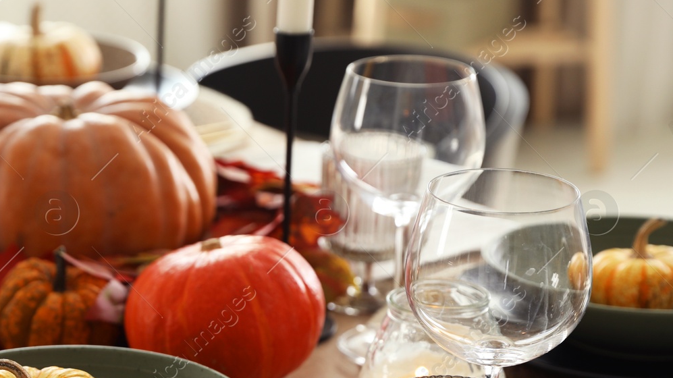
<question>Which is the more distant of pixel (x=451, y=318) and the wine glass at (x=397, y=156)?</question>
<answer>the wine glass at (x=397, y=156)</answer>
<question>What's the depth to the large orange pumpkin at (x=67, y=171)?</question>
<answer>125.2 centimetres</answer>
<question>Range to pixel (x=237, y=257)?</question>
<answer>112.1 centimetres</answer>
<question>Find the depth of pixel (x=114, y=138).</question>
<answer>126.4 centimetres</answer>
